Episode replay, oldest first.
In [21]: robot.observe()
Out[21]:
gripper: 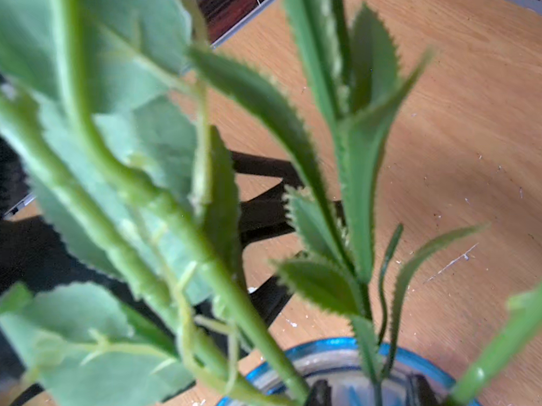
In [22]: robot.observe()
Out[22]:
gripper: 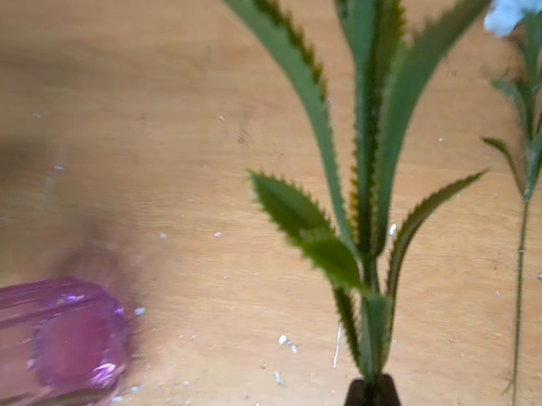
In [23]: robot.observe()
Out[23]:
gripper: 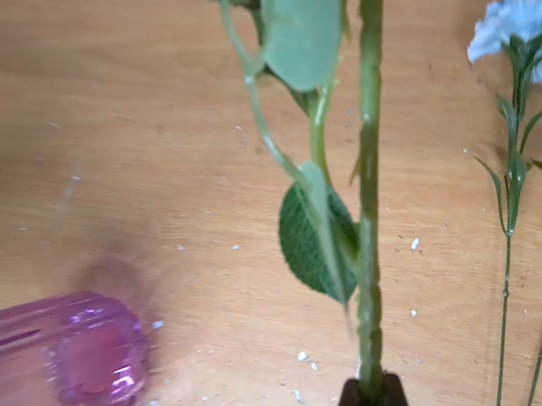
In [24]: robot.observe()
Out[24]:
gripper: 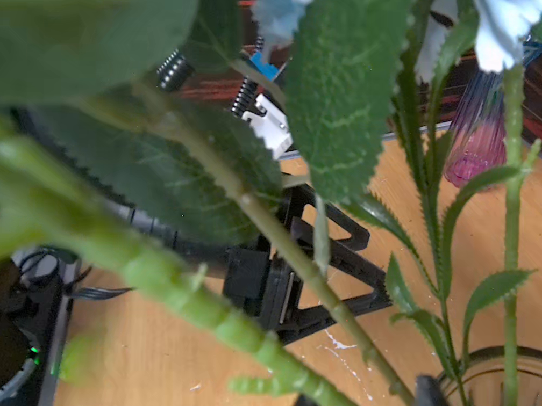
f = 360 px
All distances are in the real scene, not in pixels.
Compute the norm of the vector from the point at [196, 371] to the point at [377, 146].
0.362 m
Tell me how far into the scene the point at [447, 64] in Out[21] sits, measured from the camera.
0.391 m
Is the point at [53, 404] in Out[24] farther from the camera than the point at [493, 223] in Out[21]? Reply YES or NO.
YES
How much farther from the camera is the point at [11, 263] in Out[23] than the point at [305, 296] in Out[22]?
0.099 m
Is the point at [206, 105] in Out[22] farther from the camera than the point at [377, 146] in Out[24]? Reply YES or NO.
YES
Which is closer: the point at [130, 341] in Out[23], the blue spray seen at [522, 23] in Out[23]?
The blue spray seen at [522, 23] in Out[23]
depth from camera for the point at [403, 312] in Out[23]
0.243 m
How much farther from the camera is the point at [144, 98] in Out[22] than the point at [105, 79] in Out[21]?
0.275 m
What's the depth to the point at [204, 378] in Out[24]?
0.378 m
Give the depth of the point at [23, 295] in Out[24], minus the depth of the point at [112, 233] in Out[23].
0.114 m
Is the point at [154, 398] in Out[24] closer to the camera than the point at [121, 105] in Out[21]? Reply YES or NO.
NO
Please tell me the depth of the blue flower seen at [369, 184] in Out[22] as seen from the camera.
0.080 m
